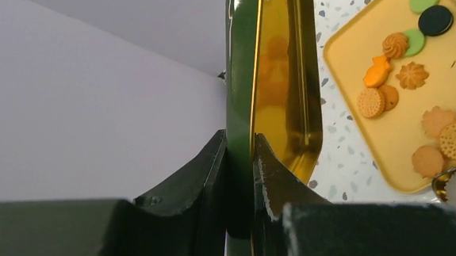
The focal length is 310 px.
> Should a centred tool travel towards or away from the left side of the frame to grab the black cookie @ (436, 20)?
away from
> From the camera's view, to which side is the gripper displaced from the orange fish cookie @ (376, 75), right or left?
left
